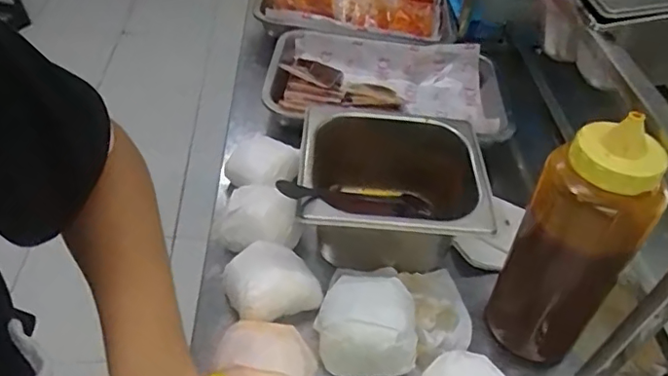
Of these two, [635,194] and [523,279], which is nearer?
[635,194]

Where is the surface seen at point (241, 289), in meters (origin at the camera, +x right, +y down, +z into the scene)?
(-0.081, 0.089, 0.478)

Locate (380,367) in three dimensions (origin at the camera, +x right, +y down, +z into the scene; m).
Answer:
(0.037, 0.145, 0.439)

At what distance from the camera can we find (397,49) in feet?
2.56

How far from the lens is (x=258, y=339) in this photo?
426 mm

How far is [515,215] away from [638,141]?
255 mm

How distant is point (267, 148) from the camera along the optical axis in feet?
2.02

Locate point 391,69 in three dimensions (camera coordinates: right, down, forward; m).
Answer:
(0.084, -0.172, 0.792)

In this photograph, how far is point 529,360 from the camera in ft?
1.59

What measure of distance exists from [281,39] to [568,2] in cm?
40.0

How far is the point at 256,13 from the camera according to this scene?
0.80 m

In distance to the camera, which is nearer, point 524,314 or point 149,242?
point 149,242

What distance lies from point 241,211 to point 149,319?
7.48 inches

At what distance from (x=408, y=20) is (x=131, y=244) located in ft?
2.03

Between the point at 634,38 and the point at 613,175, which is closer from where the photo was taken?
the point at 613,175

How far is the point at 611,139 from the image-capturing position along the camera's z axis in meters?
0.37

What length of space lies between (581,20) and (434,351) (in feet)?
1.05

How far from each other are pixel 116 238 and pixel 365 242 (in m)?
0.24

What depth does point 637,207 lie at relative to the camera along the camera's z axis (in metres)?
0.36

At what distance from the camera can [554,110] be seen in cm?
70.8

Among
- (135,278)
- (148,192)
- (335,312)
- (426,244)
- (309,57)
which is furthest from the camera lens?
(309,57)

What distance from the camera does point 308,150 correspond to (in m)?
0.52

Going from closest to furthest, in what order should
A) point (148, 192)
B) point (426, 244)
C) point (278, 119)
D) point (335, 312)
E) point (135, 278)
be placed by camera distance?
1. point (135, 278)
2. point (148, 192)
3. point (335, 312)
4. point (426, 244)
5. point (278, 119)
